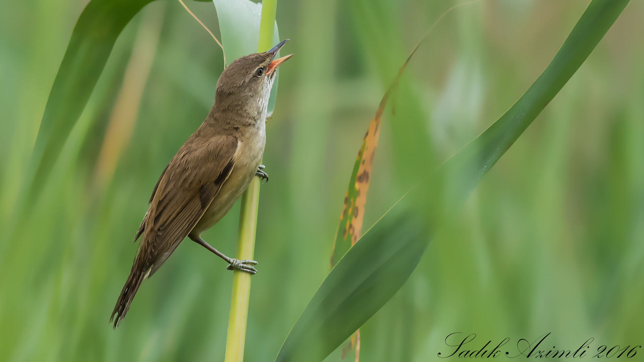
As for point column 135, row 47 and the singing bird at pixel column 208, row 171, the farther away is point column 135, row 47.
As for point column 457, row 258 and the brown spotted leaf at pixel column 362, row 180, the farther away is the brown spotted leaf at pixel column 362, row 180.
Relative to the camera, point column 429, row 238 sits at a depth of 19.9 cm.
